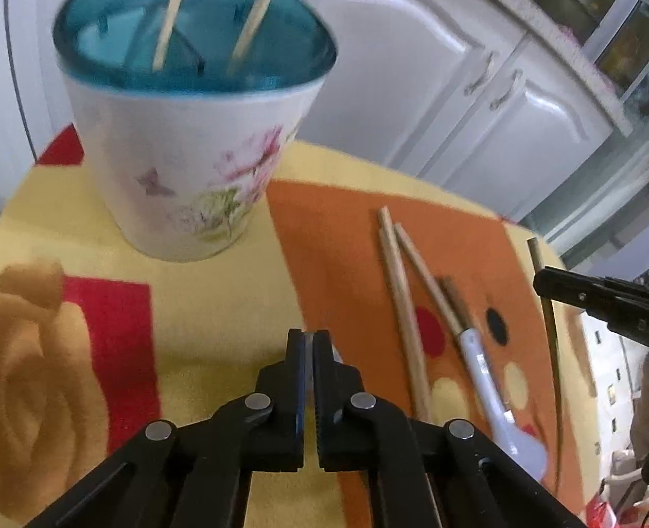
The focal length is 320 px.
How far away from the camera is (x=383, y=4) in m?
0.35

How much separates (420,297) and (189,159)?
0.18 meters

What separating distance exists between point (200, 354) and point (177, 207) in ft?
0.24

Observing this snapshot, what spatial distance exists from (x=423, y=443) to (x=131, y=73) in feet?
0.41

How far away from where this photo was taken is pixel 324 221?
0.723 ft

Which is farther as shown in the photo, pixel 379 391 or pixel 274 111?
pixel 379 391

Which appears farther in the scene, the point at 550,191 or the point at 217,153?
the point at 550,191

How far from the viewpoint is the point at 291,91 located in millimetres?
92

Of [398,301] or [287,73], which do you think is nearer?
[287,73]

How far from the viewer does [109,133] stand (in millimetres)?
80

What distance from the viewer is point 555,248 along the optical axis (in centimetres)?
82.8

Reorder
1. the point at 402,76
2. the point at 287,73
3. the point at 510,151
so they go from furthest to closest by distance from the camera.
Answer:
the point at 510,151
the point at 402,76
the point at 287,73

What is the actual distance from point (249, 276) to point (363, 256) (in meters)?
0.08

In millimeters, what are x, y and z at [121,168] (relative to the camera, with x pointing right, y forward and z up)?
(-75, 96, 36)

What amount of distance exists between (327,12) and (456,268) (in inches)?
15.93

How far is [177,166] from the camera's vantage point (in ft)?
0.32

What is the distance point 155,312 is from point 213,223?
57 millimetres

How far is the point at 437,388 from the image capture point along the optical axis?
185 mm

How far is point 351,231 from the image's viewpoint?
0.738ft

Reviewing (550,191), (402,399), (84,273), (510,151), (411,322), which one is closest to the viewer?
(84,273)

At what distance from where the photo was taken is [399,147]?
614 mm

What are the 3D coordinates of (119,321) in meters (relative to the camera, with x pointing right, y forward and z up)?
(-0.104, 0.136, -0.030)

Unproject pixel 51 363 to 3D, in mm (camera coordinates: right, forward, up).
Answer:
(-135, 109, -51)
